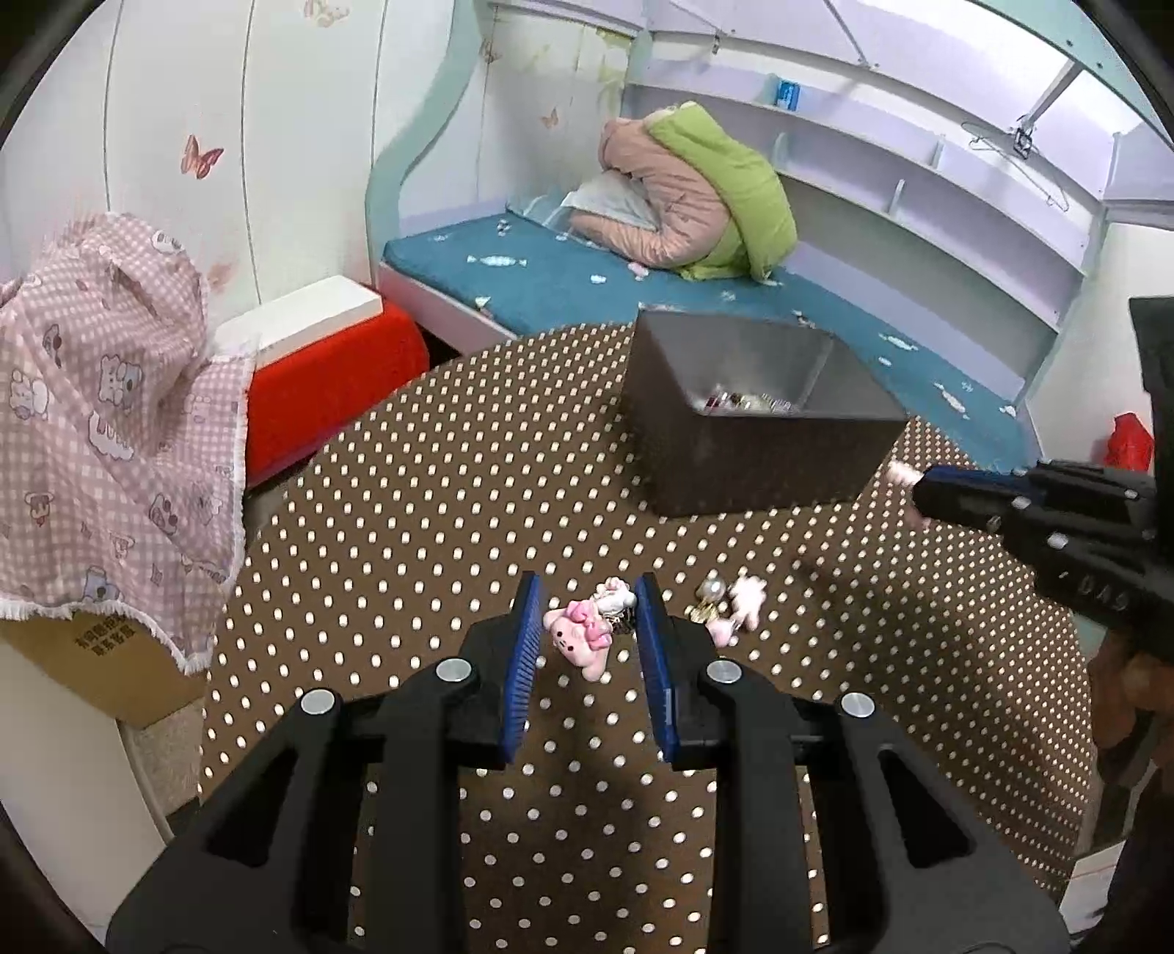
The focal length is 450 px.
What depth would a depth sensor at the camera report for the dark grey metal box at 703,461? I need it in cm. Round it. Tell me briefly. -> Roughly 20 centimeters.
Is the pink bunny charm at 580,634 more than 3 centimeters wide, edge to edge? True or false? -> false
